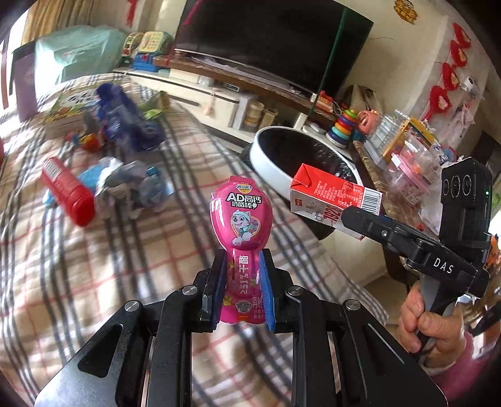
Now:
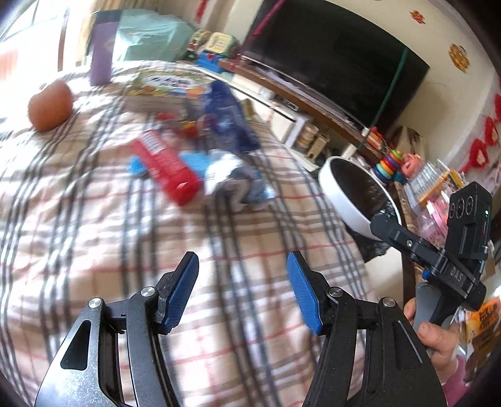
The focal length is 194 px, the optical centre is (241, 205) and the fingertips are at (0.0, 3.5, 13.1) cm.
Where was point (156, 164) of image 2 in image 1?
[56, 190]
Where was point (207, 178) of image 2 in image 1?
[97, 192]
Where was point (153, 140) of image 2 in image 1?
[53, 166]
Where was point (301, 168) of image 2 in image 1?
[222, 149]
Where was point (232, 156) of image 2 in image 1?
[115, 160]
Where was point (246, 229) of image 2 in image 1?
[152, 234]
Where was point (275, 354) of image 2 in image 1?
[202, 373]
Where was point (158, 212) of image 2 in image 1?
[66, 238]
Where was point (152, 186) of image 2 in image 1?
[61, 212]
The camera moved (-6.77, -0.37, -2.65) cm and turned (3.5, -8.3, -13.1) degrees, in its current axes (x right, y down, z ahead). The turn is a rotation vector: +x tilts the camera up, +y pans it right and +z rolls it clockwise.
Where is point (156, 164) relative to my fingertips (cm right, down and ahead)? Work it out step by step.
Match in image 1: (56, 190)
Lens distortion: too large to triangulate
Estimated depth ≈ 17.0 cm
Right of the camera ≈ -8.1 cm
Down from the camera ≈ -4.0 cm
From the fingertips = (right, down, depth) − fingertips = (-8.1, -4.0, 17.0) − (0.0, 3.5, 13.1) = (-8.1, -7.5, 3.9) cm
Between the fingers? no
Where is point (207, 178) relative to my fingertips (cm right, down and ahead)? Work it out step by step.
Match in image 1: (97, 192)
Lens distortion: too large to triangulate
Estimated depth ≈ 17.8 cm
Right of the camera = (x − centre x) × depth / focal length = (207 − 241) × 17.8 / 194 = -3.1 cm
Down from the camera = (y − centre y) × depth / focal length = (178 − 205) × 17.8 / 194 = -2.5 cm
From the fingertips = (right, down, depth) − fingertips = (-3.1, -2.5, 17.8) − (0.0, 3.5, 13.1) = (-3.1, -6.0, 4.7) cm
Between the fingers? no
